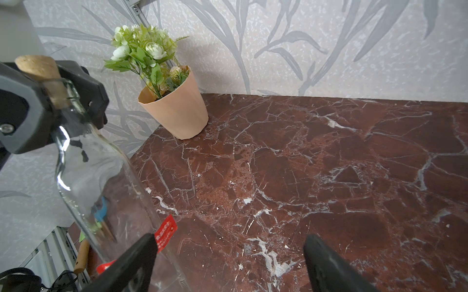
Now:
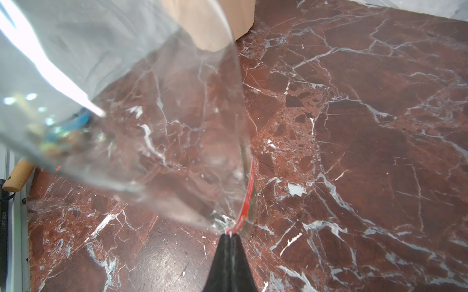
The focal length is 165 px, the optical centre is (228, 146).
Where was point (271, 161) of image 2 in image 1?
[233, 191]
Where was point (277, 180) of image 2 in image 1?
[238, 199]
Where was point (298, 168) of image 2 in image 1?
[246, 189]
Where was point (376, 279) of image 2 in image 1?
[285, 224]
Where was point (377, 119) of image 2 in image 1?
[275, 153]
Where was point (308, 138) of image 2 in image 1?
[248, 173]
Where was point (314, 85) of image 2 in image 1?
[246, 145]
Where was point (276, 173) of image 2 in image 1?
[236, 196]
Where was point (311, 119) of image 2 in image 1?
[248, 163]
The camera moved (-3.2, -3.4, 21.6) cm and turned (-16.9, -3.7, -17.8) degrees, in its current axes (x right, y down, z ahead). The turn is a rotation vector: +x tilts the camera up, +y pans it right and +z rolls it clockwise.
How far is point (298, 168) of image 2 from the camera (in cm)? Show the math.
Same point in image 1: (246, 189)
Lens distortion: small
With the camera's turn undone = (246, 189) rotated by (16.9, 3.7, 17.8) degrees = (250, 145)
Parallax in x = 250 - 298 = -48 px
Pixels from centre = 250 - 228 = 22 px
Depth = (focal length × move right - pixels from centre × move ahead) / parallax = (165 × (-3.2) - 22 × 21.6) / (-48) = (-528 - 475.2) / (-48) = -1003.2 / (-48) = 20.9 cm
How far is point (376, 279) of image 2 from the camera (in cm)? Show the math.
Same point in image 1: (285, 224)
Lens distortion: small, but non-square pixels can throw off triangulation
Estimated depth ≈ 15.1 cm
